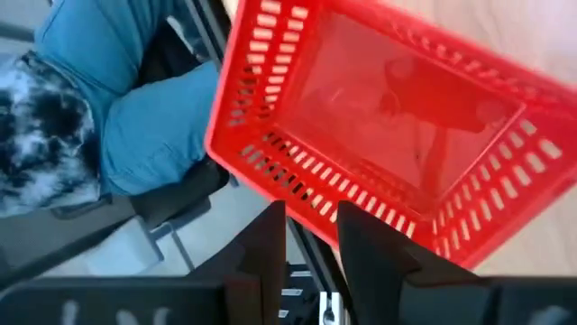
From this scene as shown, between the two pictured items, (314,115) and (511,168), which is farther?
(314,115)

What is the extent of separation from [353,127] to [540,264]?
0.126 metres

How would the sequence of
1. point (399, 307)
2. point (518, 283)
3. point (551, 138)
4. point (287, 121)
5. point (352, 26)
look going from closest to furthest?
point (518, 283), point (399, 307), point (551, 138), point (352, 26), point (287, 121)

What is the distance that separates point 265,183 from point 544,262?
0.513 ft

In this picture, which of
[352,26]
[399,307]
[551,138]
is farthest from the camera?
[352,26]

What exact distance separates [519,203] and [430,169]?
0.178 feet

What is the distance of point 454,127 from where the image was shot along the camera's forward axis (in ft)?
0.499

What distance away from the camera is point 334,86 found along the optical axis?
180 millimetres

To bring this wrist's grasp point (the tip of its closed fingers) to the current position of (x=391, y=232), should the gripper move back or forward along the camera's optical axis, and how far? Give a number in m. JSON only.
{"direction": "back", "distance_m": 0.033}

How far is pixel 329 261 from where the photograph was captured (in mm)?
219

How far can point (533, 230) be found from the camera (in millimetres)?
155

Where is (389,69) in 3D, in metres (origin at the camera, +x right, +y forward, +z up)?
(0.056, 0.161, 0.052)

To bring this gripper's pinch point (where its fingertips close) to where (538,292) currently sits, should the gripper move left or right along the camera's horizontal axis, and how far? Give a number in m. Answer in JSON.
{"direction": "right", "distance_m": 0.020}

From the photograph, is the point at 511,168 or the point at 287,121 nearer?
the point at 511,168

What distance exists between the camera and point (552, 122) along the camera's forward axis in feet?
0.396

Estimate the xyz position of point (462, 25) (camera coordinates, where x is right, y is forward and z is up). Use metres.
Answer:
(0.084, 0.140, 0.066)

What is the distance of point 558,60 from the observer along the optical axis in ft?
0.418

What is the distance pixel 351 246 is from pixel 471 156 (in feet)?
0.343

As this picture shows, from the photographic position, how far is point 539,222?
0.152 meters

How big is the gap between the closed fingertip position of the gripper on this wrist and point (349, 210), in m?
0.019

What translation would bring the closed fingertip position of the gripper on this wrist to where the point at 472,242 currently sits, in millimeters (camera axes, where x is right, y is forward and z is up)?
(72, 22, -17)

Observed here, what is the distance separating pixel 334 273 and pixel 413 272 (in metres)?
0.174

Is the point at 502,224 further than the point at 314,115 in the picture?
No

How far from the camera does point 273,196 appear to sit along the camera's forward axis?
148 mm

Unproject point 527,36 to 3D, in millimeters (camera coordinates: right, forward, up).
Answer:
(107, 129, 56)

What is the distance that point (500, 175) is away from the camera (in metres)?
0.134

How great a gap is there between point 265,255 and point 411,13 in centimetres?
14.5
